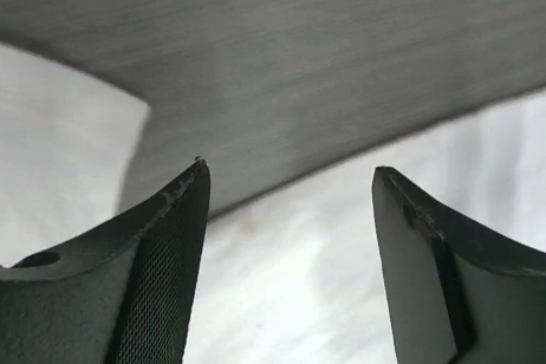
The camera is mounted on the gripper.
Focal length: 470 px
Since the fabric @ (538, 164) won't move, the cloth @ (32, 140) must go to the right in the image to meet it.
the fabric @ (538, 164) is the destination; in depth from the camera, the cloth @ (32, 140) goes farther
